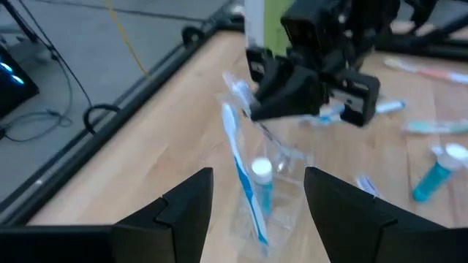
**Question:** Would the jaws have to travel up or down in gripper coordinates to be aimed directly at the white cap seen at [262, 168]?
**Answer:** down

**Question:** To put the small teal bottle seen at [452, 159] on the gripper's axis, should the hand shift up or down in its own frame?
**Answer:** down

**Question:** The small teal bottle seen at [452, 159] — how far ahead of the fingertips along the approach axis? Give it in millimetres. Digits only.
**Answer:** 140

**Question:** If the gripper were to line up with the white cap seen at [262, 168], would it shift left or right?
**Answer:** right

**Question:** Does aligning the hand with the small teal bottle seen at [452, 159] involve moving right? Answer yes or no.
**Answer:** yes

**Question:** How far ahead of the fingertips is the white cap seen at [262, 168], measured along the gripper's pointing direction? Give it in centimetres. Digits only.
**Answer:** 13.8

